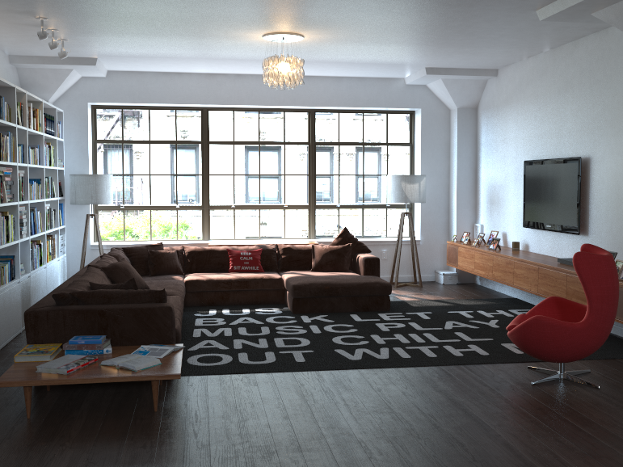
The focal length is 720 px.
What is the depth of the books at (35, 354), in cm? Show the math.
Opposite edges: (16, 353), (59, 352)
Physical size ≈ 29.7 cm
Size in pixels = √((59 - 16)² + (353 - 352)²) = 43 px
Depth = focal length × physical size / size in pixels = 720 × 29.7 / 43 = 497.3 cm
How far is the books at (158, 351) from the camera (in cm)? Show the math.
Opposite edges: (134, 351), (181, 349)
Physical size ≈ 33.5 cm
Size in pixels = √((181 - 134)² + (351 - 349)²) = 47 px
Depth = focal length × physical size / size in pixels = 720 × 33.5 / 47 = 513.2 cm
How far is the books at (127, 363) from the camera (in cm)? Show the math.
Opposite edges: (100, 364), (160, 362)
Physical size ≈ 39.9 cm
Size in pixels = √((160 - 100)² + (364 - 362)²) = 60 px
Depth = focal length × physical size / size in pixels = 720 × 39.9 / 60 = 478.8 cm
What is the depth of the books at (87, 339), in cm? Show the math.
Opposite edges: (69, 339), (106, 339)
Physical size ≈ 26.4 cm
Size in pixels = 106 - 69 = 37 px
Depth = focal length × physical size / size in pixels = 720 × 26.4 / 37 = 513.7 cm
